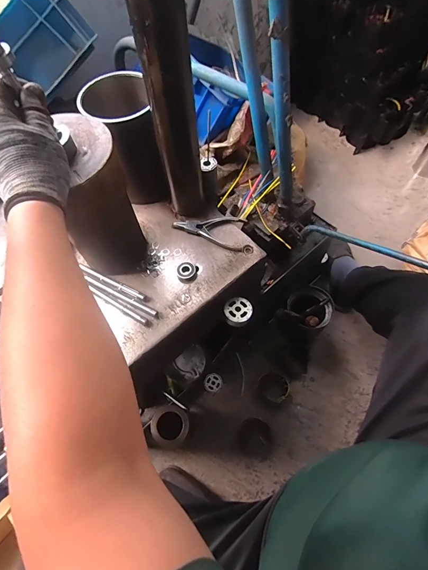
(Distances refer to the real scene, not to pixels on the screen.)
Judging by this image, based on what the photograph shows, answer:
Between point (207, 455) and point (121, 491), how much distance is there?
69.9cm

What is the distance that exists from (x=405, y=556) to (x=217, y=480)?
630 mm

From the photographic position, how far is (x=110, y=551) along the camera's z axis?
0.545 feet

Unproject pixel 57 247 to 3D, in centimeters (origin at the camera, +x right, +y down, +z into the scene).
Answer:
(-14.5, -3.5, 29.1)

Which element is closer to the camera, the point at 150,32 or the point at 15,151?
the point at 15,151

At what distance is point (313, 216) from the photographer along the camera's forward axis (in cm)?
84.0

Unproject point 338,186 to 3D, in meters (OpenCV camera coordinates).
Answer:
(0.478, -0.379, 1.209)

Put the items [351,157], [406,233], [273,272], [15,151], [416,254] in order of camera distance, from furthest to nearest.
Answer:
[351,157] → [406,233] → [416,254] → [273,272] → [15,151]

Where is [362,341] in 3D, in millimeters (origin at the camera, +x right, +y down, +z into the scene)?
(441, 168, 940)

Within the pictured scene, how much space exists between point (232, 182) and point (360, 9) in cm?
90.4

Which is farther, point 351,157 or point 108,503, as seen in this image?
point 351,157

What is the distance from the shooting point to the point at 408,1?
1037 mm

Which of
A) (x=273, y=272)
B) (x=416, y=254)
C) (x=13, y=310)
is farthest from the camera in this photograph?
(x=416, y=254)

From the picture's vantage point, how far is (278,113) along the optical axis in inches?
20.74

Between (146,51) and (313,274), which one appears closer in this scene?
(146,51)

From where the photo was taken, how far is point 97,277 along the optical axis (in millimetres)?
553

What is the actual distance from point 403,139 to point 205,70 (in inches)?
42.93

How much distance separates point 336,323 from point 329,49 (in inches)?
39.87

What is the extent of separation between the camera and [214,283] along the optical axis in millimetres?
548

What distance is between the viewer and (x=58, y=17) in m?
0.53

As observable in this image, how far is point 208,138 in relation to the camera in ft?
2.53

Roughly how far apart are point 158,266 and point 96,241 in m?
0.12

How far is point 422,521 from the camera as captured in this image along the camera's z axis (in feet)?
0.92
